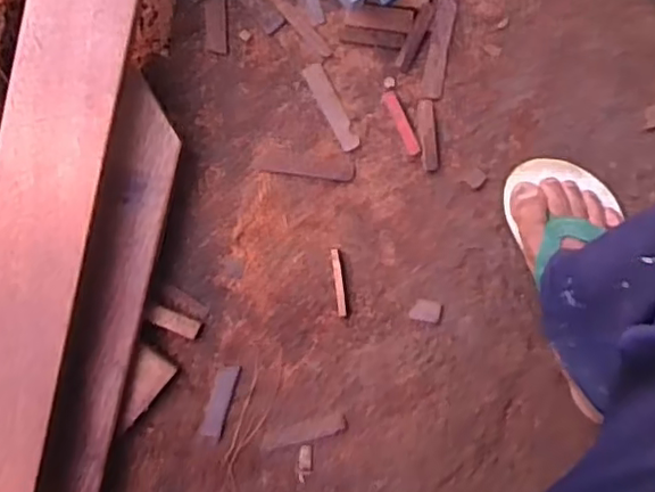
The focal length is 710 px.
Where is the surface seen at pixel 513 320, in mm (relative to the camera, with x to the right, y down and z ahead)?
(180, 72, 684)

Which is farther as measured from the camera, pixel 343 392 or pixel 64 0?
pixel 343 392

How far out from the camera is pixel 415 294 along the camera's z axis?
0.686 m

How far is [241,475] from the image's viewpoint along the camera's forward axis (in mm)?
699

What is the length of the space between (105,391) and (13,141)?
0.765ft

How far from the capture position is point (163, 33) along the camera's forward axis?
2.219 ft

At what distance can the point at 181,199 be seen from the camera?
2.244 ft

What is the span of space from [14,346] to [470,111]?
461 mm

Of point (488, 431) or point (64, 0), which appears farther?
point (488, 431)

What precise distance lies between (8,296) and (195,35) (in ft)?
0.953

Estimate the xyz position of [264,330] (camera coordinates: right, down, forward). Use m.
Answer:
(-0.062, 0.083, 0.698)

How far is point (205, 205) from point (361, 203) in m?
0.150

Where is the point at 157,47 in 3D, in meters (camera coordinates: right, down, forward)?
(-0.161, -0.188, 0.677)

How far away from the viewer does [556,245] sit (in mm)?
638

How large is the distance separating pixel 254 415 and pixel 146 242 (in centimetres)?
19.9

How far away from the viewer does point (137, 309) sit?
2.145ft

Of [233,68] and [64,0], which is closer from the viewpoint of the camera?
[64,0]

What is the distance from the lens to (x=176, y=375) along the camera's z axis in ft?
2.288

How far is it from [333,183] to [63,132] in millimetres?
247

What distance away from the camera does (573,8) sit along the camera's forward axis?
67.6 cm

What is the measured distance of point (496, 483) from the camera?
2.237ft
